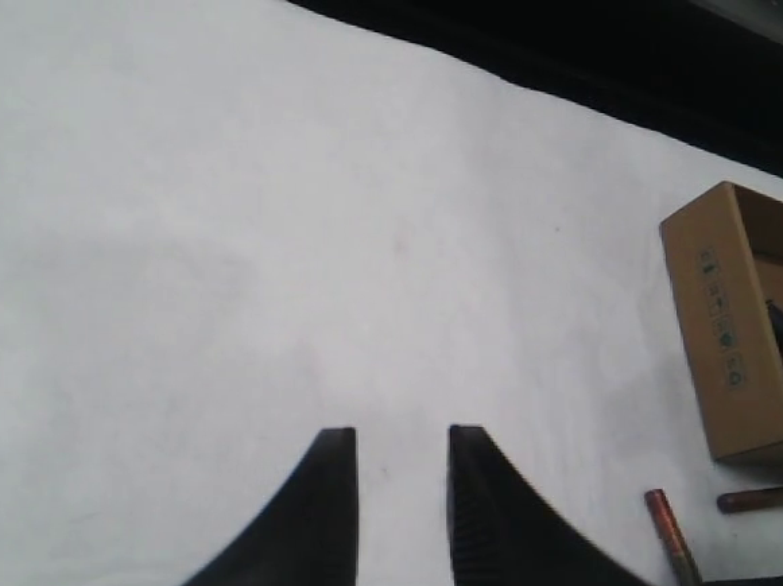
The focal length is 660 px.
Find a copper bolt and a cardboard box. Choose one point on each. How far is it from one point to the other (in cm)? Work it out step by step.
Copper bolt: pixel (683, 566), depth: about 31.0 cm
Cardboard box: pixel (740, 249), depth: about 36.0 cm
Offset across the image: about 15.9 cm
Depth offset = 36.0 - 31.0 = 5.0 cm
Distance = sqrt(offset across the image^2 + depth offset^2) = sqrt(15.9^2 + 5.0^2) = 16.7 cm
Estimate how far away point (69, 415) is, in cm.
23.4
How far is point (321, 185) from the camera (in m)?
0.322
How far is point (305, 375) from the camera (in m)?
0.277
